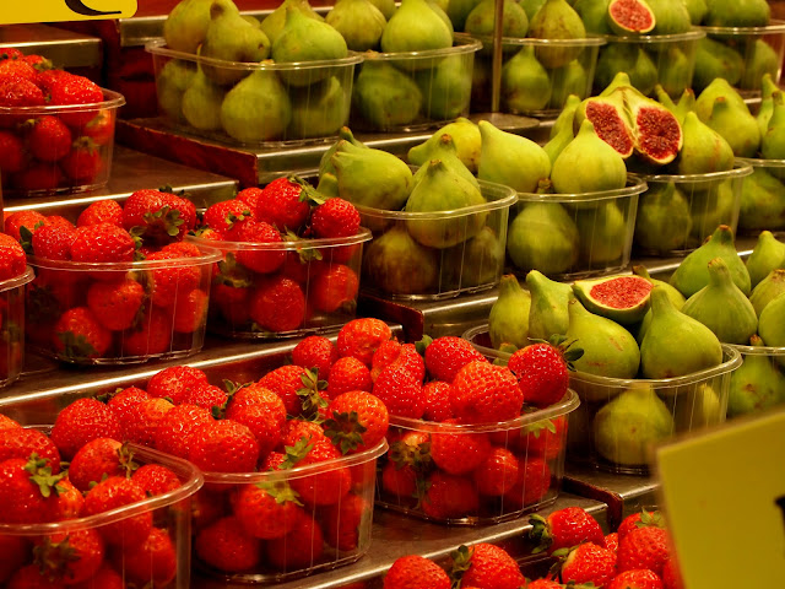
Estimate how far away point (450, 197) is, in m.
2.230
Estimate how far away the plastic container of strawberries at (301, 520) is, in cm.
161.5
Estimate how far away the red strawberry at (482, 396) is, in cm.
174.1
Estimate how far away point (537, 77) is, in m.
2.949
